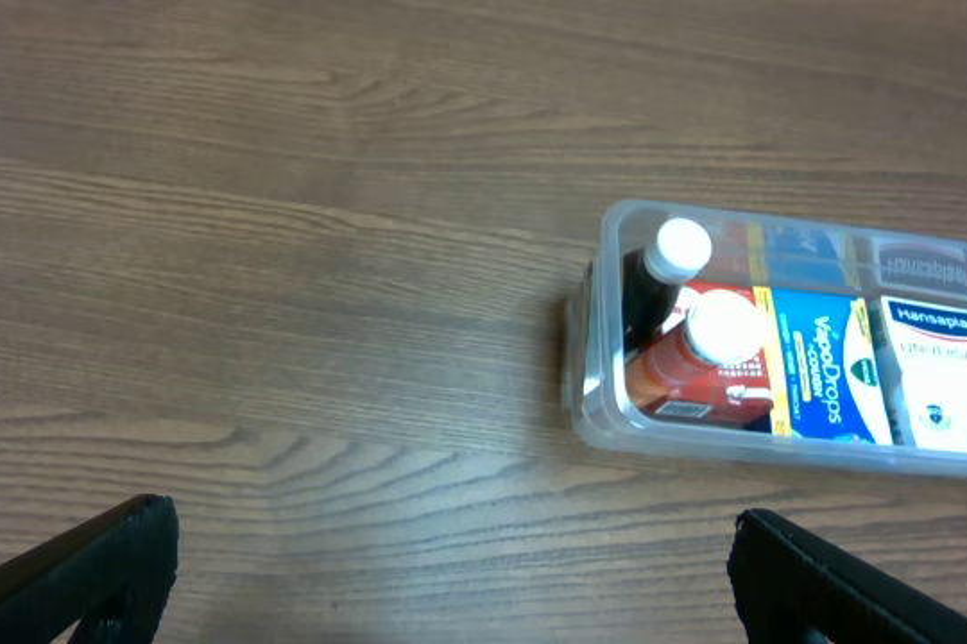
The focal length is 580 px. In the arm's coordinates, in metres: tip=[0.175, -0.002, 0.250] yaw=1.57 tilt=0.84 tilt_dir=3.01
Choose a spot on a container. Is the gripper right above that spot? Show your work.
Container: pixel (774, 251)
Spot straight below the gripper: (386, 547)
Error right in the image ~ 0.225 m
Error up in the image ~ 0.169 m
Image right, in the arm's axes = (cos(yaw), sin(yaw)) = (cos(1.57), sin(1.57)) = (0.001, 1.000)
Image up, in the arm's axes = (-sin(yaw), cos(yaw)) = (-1.000, 0.001)
Move = error right * image right + error up * image up = 0.225 * (0.001, 1.000) + 0.169 * (-1.000, 0.001) = (-0.169, 0.225) m
Goal = tip + move = (0.175, -0.002) + (-0.169, 0.225) = (0.006, 0.223) m
Length of the move = sqrt((-0.169)**2 + 0.225**2) = 0.281 m
Lined up (within 0.02 m)? 0.281 >= 0.02, so no
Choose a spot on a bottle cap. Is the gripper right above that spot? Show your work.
Bottle cap: pixel (677, 253)
Spot straight below the gripper: (386, 547)
Error right in the image ~ 0.137 m
Error up in the image ~ 0.140 m
Image right, in the arm's axes = (cos(yaw), sin(yaw)) = (cos(1.57), sin(1.57)) = (0.001, 1.000)
Image up, in the arm's axes = (-sin(yaw), cos(yaw)) = (-1.000, 0.001)
Move = error right * image right + error up * image up = 0.137 * (0.001, 1.000) + 0.140 * (-1.000, 0.001) = (-0.140, 0.137) m
Goal = tip + move = (0.175, -0.002) + (-0.140, 0.137) = (0.035, 0.135) m
Length of the move = sqrt((-0.140)**2 + 0.137**2) = 0.196 m
Lined up (within 0.02 m)? 0.196 >= 0.02, so no
